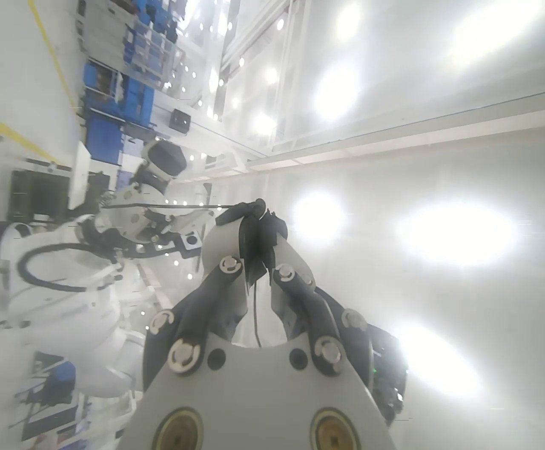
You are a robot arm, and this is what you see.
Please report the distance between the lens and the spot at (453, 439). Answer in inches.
89.2 in
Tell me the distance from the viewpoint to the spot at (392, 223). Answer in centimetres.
291.7 cm
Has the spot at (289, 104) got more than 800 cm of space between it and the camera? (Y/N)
N
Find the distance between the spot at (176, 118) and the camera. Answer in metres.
5.106 m
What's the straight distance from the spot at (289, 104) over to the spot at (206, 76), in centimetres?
273.1 cm
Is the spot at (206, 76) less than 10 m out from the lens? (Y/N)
Y
